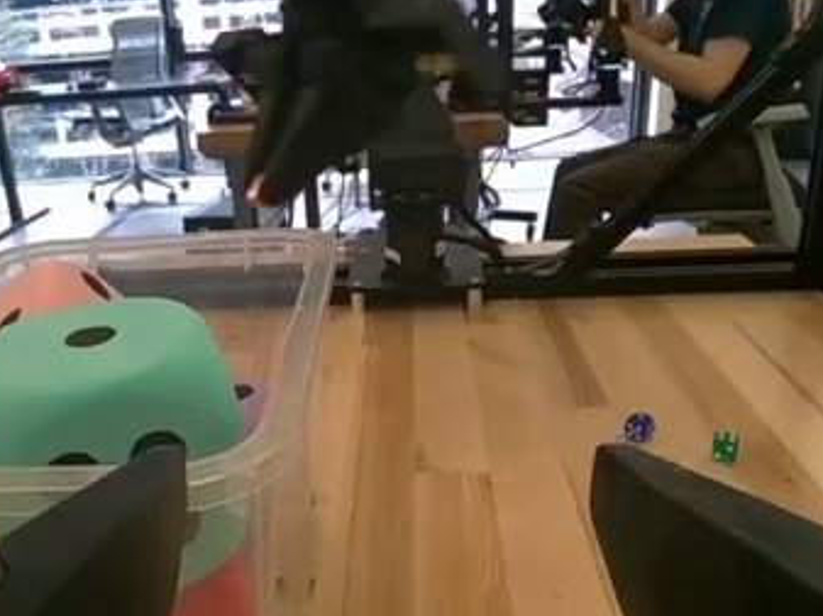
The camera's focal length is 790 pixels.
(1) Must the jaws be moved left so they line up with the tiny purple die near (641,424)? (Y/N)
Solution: N
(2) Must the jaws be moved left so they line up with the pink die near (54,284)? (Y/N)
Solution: Y
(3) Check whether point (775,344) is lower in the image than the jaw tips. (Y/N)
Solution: N.
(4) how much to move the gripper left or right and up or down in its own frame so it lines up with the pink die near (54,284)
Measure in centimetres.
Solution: The alignment correction needed for the pink die near (54,284) in the gripper frame is 12.0 centimetres left and 3.1 centimetres down.
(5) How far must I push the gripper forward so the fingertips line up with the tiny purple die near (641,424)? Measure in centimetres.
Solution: The tiny purple die near (641,424) is 35.1 centimetres ahead.
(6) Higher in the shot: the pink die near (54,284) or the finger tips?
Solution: The pink die near (54,284) is higher in the shot.
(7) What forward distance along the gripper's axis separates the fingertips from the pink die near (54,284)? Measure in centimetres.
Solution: The pink die near (54,284) is 20.9 centimetres ahead.
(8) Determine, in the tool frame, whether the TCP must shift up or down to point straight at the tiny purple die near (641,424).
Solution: To aim directly at the tiny purple die near (641,424), the end effector must shift, in its own frame, down.
